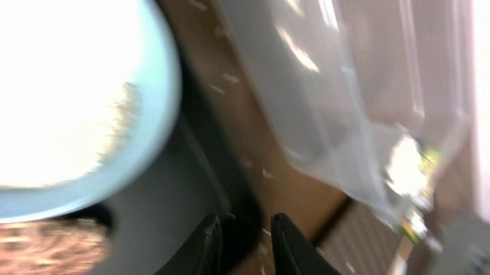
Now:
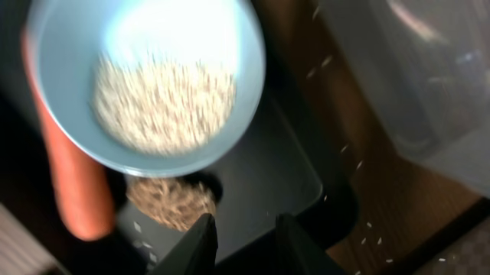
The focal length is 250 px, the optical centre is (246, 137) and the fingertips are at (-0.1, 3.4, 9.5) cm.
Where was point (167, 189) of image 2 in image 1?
[36, 232]
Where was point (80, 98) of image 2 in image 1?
out of view
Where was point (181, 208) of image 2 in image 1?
[60, 254]
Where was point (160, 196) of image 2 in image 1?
[25, 245]
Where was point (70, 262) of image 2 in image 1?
out of view
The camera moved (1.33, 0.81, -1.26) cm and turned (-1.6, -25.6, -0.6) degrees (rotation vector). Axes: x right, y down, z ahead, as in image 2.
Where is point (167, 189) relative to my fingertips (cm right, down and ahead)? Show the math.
Match in image 1: (36, 232)
Lens distortion: small, but the parallax is too slight for a reliable depth
Estimated depth ≈ 17.7 cm
Right of the camera = (x − centre x) × depth ÷ focal length = (167 − 246) × 17.7 ÷ 250 = -5.6 cm
Down from the camera = (y − centre y) × depth ÷ focal length = (189 − 137) × 17.7 ÷ 250 = 3.7 cm
From the fingertips = (right, down, depth) − fingertips = (-5.6, 3.7, 17.7) − (-0.1, 3.4, 9.5) = (-5.5, 0.3, 8.2) cm
Between the fingers? no
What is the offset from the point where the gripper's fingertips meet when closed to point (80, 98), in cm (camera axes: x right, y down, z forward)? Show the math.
Match in image 1: out of view, so can't triangulate
Estimated depth ≈ 15.3 cm
Right of the camera ≈ -10.4 cm
Down from the camera ≈ -2.4 cm
From the fingertips = (right, down, depth) − fingertips = (-10.4, -2.4, 15.3) − (-0.1, 3.4, 9.5) = (-10.3, -5.8, 5.8) cm
Between the fingers? no
